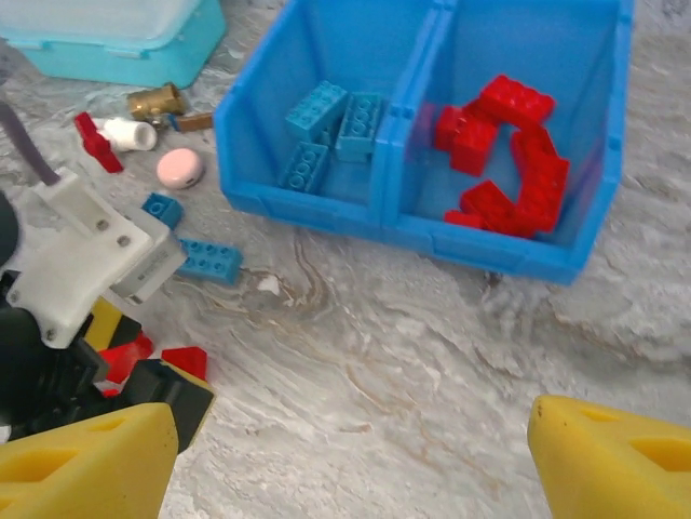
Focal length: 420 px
Question: Would pushing the small blue brick at (x=162, y=208) to the right, as seen from the camera, move it toward the blue bricks at (x=314, y=109)?
Answer: yes

Question: After a horizontal flip of the image, would the blue bricks at (x=314, y=109) sit on the left side of the small blue brick at (x=162, y=208)?
Answer: yes

Question: If the camera had to dodge the red bricks at (x=472, y=146), which way should it dodge, left or right?
Answer: left

Question: Turning the camera which way, left or right, would fail to move the red bricks at (x=472, y=146) toward the centre of the frame?
Answer: left

